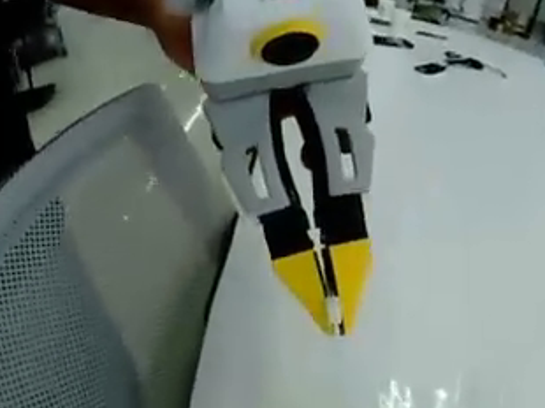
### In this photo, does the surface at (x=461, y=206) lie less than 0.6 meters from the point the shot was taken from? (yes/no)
Yes.

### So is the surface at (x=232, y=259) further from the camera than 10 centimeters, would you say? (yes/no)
Yes.

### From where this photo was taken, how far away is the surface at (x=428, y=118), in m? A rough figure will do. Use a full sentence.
In this image, the depth of the surface at (x=428, y=118) is roughly 0.59 meters.

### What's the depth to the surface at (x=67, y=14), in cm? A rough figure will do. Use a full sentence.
Looking through the camera, the surface at (x=67, y=14) is about 329 centimeters away.

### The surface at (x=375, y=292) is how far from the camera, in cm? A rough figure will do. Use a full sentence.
Seen from the camera, the surface at (x=375, y=292) lies at a depth of 31 centimeters.

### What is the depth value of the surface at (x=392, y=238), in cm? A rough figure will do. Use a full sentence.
The surface at (x=392, y=238) is at a depth of 37 centimeters.

